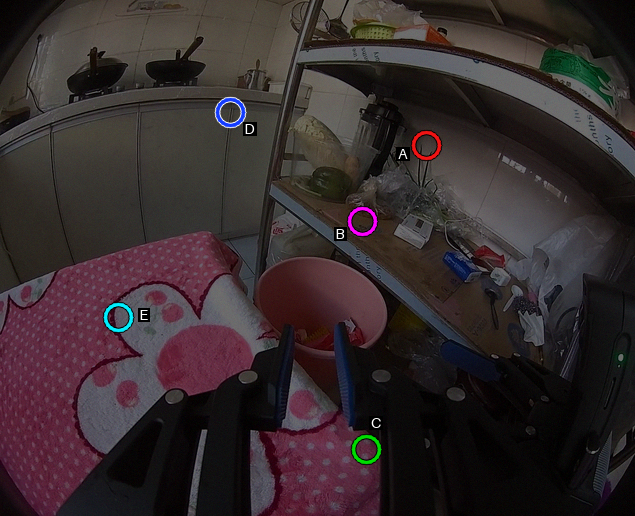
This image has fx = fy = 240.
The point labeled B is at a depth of 524 millimetres.
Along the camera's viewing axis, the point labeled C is 180 millimetres out.
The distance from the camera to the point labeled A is 653 millimetres.
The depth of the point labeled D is 824 millimetres.
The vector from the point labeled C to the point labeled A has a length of 800 millimetres.
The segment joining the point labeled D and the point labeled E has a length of 937 millimetres.
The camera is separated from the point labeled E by 234 millimetres.
